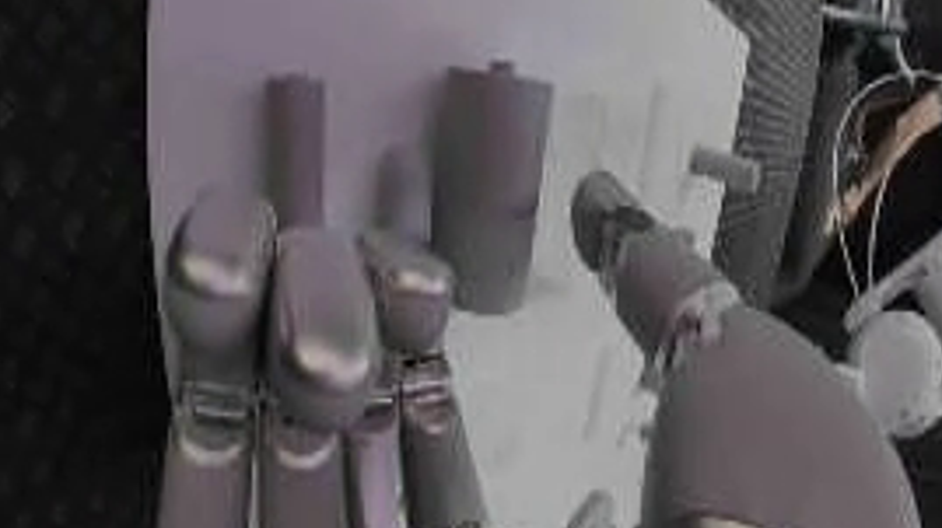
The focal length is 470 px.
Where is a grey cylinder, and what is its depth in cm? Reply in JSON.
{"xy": [488, 138], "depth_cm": 13.2}
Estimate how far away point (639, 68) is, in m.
0.224
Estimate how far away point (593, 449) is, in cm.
30.3
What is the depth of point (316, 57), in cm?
11.6
